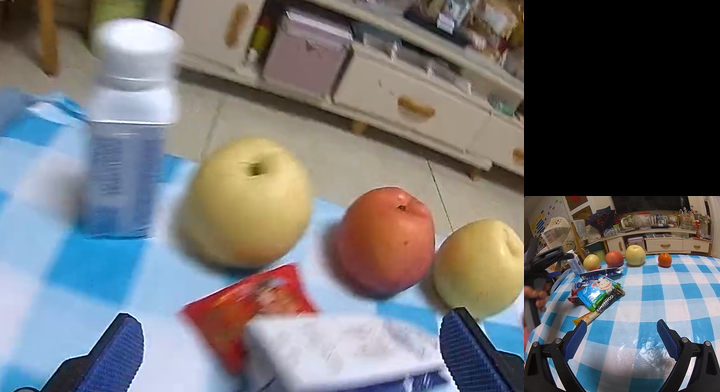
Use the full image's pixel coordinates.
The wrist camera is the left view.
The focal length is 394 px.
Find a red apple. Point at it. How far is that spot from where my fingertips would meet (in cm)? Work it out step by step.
Where the fingertips would meet: at (289, 310), depth ≈ 13.1 cm
Red apple: at (386, 238), depth ≈ 25.3 cm
Forward = object depth − fingertip depth = 25.3 − 13.1 = 12.2 cm
Right of the fingertips ≈ 6.4 cm
Down from the fingertips ≈ -1.5 cm
Straight-line distance = √(forward² + right² + down²) = √(12.2² + 6.4² + (-1.5)²) = 13.9 cm
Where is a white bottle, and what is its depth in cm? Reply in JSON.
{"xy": [130, 143], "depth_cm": 18.6}
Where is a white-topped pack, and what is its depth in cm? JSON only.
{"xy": [341, 354], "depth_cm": 18.1}
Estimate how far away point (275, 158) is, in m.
0.23
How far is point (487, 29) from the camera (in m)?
1.23
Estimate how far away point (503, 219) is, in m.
1.36
